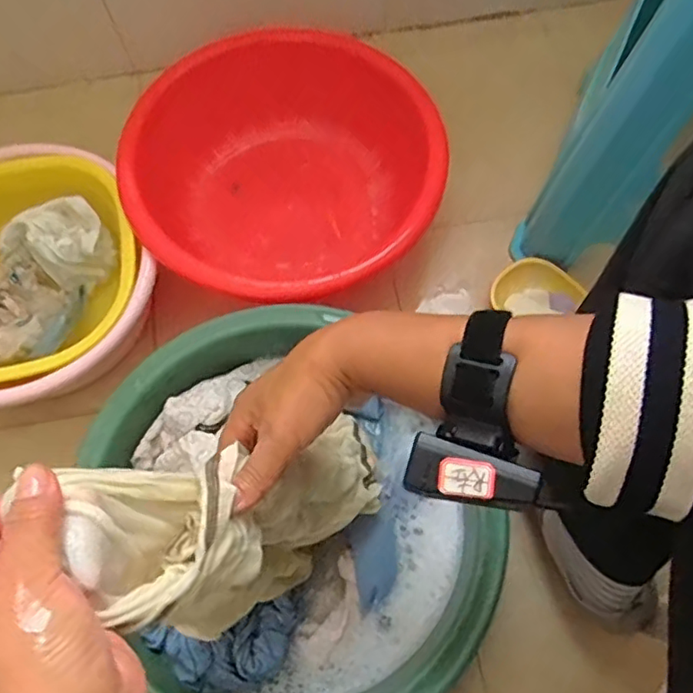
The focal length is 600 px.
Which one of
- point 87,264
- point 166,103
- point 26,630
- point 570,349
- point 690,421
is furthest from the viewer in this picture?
point 166,103

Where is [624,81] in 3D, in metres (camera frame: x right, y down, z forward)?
(0.272, -0.260, 0.590)

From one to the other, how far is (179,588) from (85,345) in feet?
1.299

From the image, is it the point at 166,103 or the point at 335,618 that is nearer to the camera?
the point at 335,618

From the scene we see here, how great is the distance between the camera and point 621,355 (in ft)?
0.894

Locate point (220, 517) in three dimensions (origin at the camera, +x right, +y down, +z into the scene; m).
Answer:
(-0.068, 0.092, 0.325)

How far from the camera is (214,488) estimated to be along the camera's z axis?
1.088ft

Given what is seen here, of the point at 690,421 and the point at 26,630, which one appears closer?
the point at 26,630

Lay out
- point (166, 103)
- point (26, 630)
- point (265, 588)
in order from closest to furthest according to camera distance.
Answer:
point (26, 630) < point (265, 588) < point (166, 103)

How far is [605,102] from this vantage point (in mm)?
625

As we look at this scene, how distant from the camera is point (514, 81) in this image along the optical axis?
0.968m

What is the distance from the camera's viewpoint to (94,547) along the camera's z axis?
0.894 ft

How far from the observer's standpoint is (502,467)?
0.314 metres

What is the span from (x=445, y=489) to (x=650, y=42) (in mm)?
469

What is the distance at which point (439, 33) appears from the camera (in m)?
0.965

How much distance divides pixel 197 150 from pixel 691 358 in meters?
0.715

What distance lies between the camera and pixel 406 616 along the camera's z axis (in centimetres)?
53.0

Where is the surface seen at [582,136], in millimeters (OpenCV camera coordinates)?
(262, -233, 669)

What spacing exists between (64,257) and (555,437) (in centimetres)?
57.3

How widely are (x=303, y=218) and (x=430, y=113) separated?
0.206 meters

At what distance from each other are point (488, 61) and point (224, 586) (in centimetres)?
92.3

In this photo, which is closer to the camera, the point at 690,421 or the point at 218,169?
the point at 690,421

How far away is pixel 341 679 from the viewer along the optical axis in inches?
20.37
